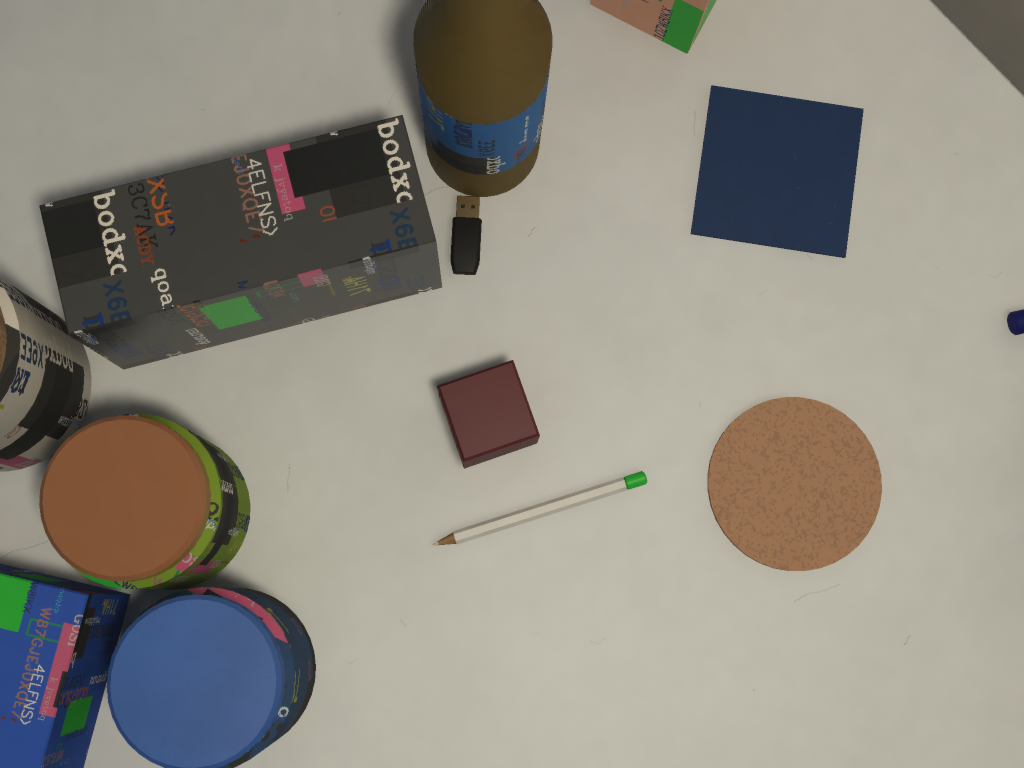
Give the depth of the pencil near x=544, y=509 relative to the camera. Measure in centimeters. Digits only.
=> 71
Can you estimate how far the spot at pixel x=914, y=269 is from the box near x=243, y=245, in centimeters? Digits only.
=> 35
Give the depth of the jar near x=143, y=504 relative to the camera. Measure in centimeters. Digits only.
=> 60
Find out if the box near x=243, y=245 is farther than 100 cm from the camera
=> nope
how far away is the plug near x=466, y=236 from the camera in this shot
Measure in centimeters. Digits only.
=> 72
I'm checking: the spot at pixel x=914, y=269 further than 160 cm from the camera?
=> nope
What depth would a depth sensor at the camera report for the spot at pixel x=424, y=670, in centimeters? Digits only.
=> 70
